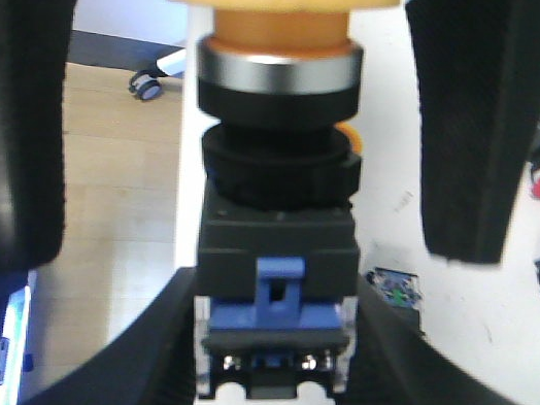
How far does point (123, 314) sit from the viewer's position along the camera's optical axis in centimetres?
101.8

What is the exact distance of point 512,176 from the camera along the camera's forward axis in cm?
8.4

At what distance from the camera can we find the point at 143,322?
0.089 m

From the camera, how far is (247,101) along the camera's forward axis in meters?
0.081

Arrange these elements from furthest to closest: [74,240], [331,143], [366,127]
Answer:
[74,240] > [366,127] > [331,143]

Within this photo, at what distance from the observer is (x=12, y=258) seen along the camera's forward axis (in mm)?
84

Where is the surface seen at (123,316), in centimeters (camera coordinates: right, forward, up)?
(-29.1, 101.8, -22.6)

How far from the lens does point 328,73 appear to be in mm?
80

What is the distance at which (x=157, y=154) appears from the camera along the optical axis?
1158 millimetres

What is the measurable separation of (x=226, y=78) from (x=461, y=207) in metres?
0.047

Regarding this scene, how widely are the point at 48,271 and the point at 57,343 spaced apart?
13.9 cm

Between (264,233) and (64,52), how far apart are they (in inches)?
1.73

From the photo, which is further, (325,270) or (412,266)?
(412,266)

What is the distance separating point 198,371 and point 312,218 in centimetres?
3.6

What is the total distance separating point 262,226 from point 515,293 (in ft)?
1.227

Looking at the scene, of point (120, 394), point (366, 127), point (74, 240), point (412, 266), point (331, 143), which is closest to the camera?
point (120, 394)

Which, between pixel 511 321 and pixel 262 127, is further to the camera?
pixel 511 321

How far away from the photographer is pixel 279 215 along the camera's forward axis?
88 millimetres

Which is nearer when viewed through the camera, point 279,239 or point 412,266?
point 279,239

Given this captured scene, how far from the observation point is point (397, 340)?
0.084 metres

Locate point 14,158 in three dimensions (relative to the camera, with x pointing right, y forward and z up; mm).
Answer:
(-38, 76, 7)

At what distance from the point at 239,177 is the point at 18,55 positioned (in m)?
0.037

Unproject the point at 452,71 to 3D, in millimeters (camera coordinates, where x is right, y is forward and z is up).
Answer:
(32, 88, 23)
